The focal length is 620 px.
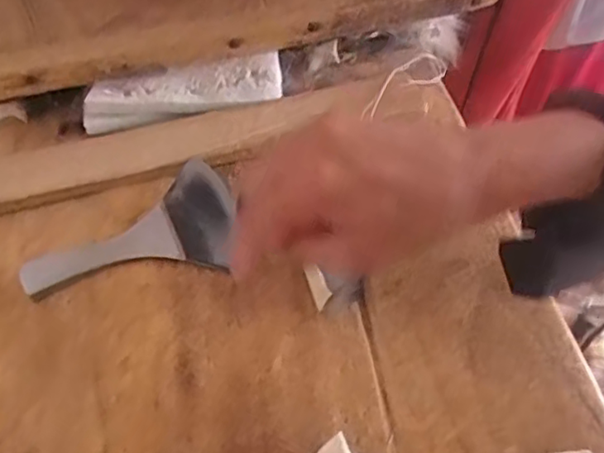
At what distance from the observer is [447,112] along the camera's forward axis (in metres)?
0.468

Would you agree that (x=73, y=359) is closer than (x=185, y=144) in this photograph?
Yes

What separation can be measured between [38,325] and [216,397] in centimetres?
12.2

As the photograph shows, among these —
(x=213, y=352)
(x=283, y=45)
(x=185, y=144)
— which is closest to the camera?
(x=213, y=352)

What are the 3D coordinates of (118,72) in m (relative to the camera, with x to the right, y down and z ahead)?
(-0.142, -0.120, 0.482)

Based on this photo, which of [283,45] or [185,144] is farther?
[283,45]

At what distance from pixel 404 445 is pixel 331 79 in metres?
0.304

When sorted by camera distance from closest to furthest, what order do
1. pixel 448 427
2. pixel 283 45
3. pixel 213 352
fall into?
pixel 448 427
pixel 213 352
pixel 283 45

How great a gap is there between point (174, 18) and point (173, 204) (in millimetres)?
182

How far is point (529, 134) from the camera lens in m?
0.269

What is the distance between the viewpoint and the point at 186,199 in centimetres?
41.7

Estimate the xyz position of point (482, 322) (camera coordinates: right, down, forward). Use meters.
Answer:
(0.105, 0.056, 0.360)

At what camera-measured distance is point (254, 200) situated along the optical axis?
28.1 cm

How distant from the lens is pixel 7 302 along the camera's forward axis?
0.388 m

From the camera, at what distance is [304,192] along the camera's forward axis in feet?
0.845

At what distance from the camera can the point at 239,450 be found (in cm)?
32.6

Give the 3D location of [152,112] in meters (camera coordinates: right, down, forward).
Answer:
(-0.112, -0.086, 0.466)

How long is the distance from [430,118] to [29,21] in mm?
341

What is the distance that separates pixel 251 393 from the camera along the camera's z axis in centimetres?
34.5

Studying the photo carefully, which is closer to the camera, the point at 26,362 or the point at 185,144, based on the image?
the point at 26,362

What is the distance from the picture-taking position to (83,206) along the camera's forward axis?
1.418 feet

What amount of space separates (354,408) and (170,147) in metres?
0.229

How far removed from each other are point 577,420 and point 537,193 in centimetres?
13.7
